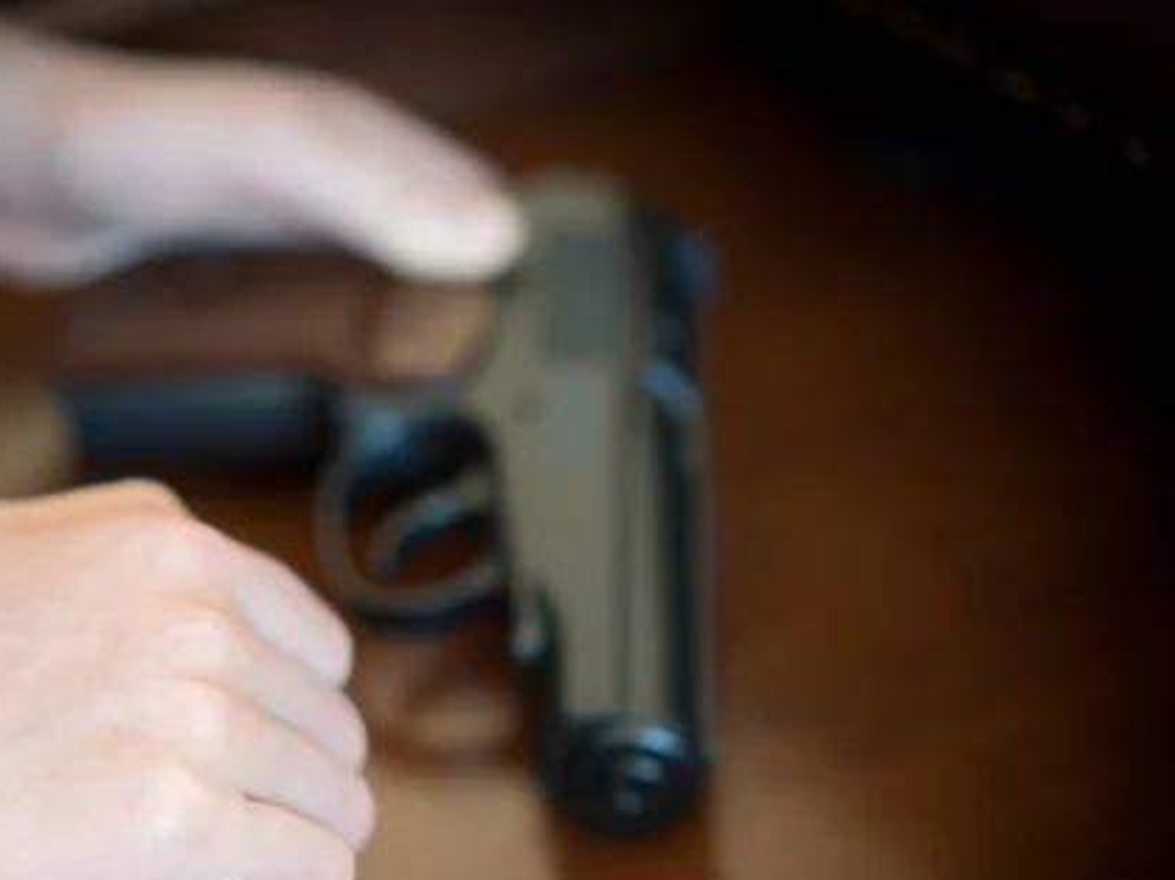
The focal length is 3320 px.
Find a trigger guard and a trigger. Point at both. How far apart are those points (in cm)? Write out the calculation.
Trigger guard: at (389, 597), depth ≈ 67.8 cm
Trigger: at (428, 521), depth ≈ 68.5 cm
Difference across the image ≈ 1.8 cm
Depth difference = 68.5 − 67.8 = 0.7 cm
Distance = √(difference across the image² + depth difference²) = √(1.8² + 0.7²) = 1.9 cm
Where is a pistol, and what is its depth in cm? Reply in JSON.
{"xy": [510, 484], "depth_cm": 66.9}
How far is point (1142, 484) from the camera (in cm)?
69.4
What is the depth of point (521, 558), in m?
0.65
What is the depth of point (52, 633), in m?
0.57
